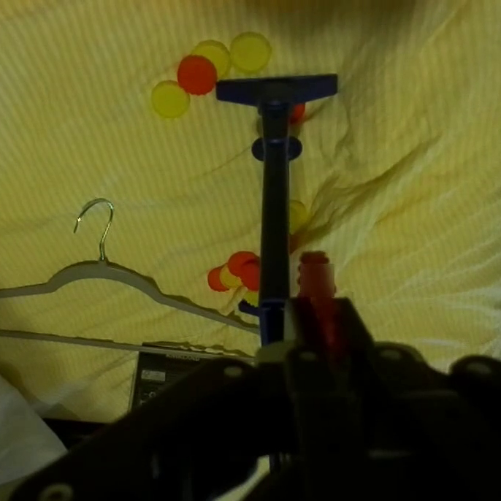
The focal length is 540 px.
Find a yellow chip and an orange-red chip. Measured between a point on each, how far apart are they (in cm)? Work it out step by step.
Yellow chip: pixel (169, 97), depth ≈ 44.4 cm
Orange-red chip: pixel (196, 68), depth ≈ 42.7 cm
Offset across the image ≈ 2.9 cm
Depth offset = 44.4 − 42.7 = 1.7 cm
Straight-line distance = √(offset across the image² + depth offset²) = √(2.9² + 1.7²) = 3.4 cm
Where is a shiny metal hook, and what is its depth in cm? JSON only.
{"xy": [92, 203], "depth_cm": 51.1}
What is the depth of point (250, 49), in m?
0.419
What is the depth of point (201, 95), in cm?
44.1
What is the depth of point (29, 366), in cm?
69.5
